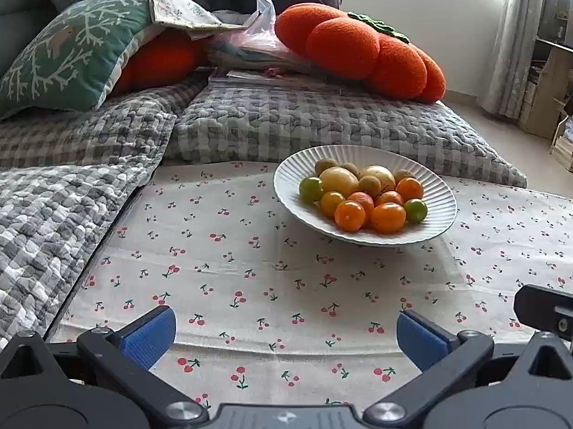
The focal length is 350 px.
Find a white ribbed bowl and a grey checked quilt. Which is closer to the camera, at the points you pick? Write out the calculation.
White ribbed bowl: pixel (297, 166), depth ~ 42.2 cm
Grey checked quilt: pixel (244, 122), depth ~ 48.0 cm
Depths: 42.2 < 48.0
Answer: white ribbed bowl
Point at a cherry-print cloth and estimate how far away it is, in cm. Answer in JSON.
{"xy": [287, 314], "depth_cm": 29.1}
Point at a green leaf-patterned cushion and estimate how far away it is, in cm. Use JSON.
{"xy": [71, 66], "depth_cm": 43.0}
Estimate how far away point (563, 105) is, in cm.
161.1
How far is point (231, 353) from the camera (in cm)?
25.8
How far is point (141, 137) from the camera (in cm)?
44.7
